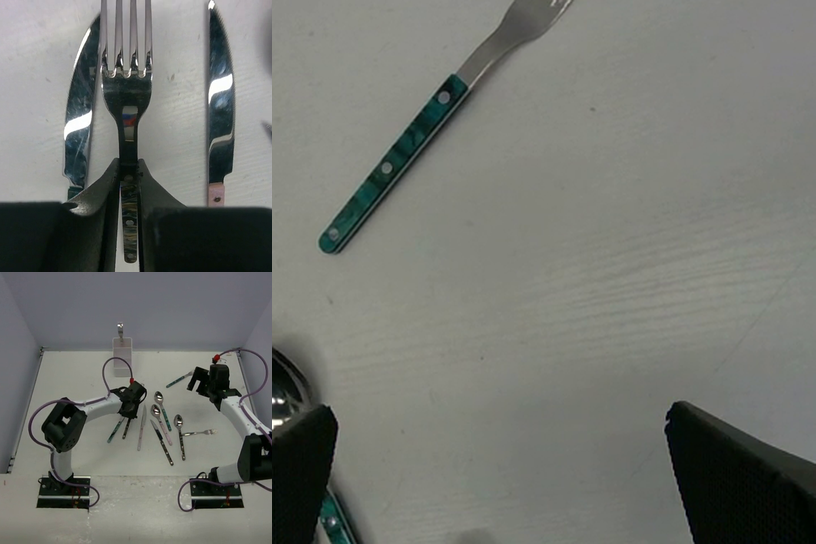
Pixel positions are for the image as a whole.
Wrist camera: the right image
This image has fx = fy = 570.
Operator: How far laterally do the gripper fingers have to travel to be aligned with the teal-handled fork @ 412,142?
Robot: For the teal-handled fork @ 412,142: 1.9 inches left.
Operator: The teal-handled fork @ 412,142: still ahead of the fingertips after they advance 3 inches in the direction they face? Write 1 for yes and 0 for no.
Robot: 1
